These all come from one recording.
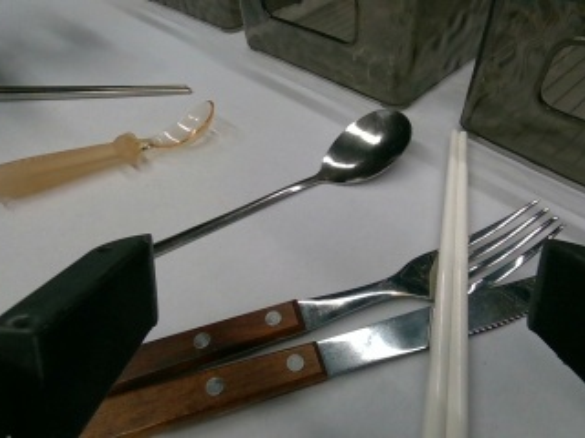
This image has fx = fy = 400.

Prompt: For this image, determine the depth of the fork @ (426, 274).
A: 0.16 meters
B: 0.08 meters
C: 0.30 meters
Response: A

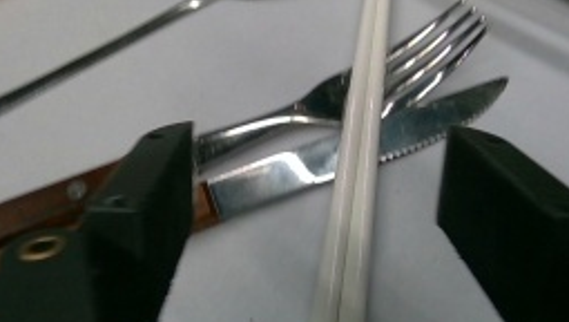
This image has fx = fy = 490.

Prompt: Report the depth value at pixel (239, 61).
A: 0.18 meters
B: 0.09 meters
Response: A

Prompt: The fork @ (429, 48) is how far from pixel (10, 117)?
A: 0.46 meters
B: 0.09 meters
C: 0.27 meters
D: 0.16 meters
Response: D

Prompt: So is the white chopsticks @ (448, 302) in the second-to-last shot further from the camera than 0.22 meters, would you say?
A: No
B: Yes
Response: A

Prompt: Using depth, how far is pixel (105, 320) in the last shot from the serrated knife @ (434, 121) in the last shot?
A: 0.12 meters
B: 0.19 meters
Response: A

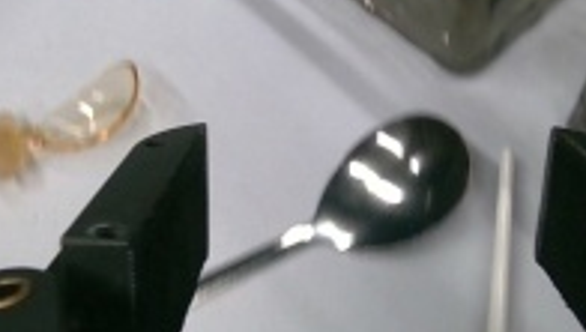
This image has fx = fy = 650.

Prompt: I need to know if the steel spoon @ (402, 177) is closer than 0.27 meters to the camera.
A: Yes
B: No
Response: A

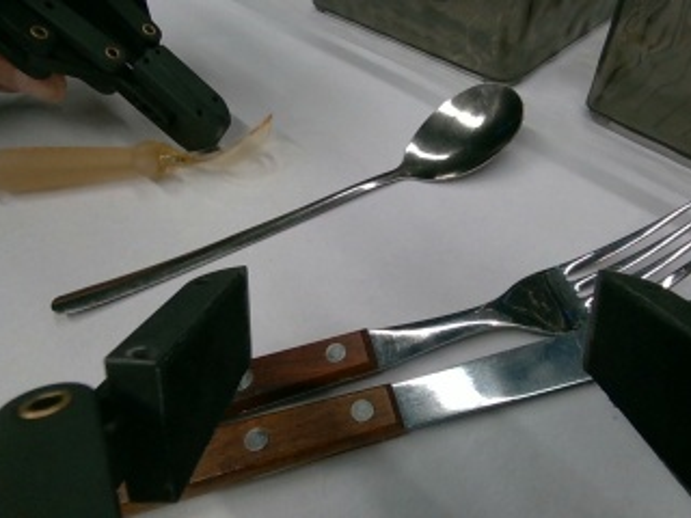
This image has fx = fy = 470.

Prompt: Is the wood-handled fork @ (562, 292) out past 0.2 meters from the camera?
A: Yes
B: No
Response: B

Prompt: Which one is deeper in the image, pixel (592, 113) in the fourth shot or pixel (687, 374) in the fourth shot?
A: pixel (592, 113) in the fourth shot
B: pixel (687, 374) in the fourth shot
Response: A

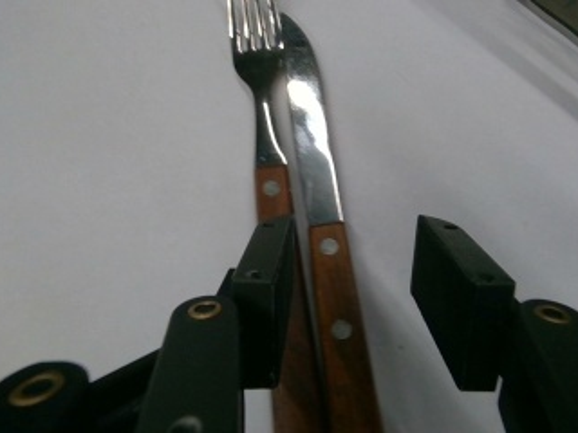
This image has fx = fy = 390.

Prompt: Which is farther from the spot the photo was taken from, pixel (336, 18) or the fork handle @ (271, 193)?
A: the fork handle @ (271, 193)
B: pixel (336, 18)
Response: B

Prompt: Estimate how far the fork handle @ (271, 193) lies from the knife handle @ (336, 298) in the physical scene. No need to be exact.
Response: 0.04 meters

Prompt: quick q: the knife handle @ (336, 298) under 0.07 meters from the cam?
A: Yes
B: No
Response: B

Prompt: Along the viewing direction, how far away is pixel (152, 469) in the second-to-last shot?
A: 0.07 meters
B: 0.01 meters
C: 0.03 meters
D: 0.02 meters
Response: A

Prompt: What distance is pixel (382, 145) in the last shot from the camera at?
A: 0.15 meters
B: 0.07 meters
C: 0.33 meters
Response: A

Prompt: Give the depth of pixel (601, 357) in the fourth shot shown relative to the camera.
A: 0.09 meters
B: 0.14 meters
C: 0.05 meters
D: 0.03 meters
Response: A

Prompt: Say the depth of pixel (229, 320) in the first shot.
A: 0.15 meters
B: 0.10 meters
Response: A

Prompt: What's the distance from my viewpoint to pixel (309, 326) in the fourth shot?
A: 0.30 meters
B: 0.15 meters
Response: B

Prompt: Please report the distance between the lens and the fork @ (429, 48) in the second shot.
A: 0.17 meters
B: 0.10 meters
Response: A

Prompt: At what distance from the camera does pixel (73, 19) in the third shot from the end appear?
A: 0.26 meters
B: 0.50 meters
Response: A

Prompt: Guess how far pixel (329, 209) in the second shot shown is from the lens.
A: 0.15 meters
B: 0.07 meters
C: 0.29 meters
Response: A

